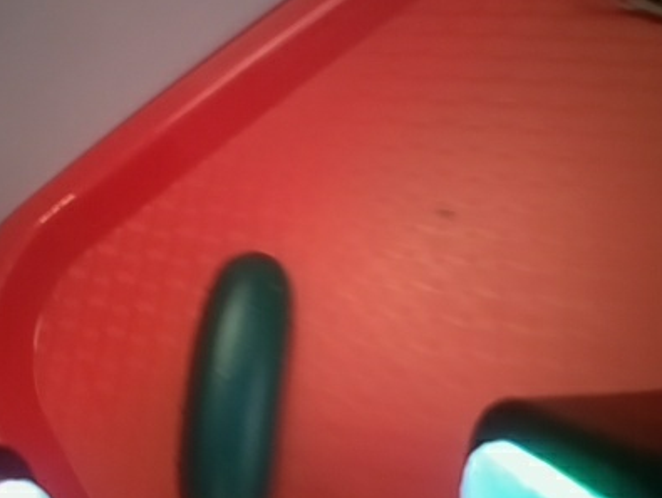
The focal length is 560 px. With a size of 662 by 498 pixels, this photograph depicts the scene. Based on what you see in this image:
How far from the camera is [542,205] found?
0.182m

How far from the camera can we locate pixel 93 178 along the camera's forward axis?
18.0 centimetres

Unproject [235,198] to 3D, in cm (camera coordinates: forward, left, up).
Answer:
(18.9, 3.2, 1.7)

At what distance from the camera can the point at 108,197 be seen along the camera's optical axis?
18.4cm

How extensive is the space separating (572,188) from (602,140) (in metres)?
0.020

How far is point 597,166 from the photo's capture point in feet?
0.605

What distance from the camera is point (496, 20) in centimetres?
20.0

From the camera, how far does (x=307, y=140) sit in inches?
7.61

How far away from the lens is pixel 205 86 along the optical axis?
0.188 m

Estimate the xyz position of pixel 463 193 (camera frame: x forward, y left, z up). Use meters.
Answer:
(0.185, -0.043, 0.018)

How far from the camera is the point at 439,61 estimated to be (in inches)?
7.79

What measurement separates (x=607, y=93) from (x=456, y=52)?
5.1 centimetres
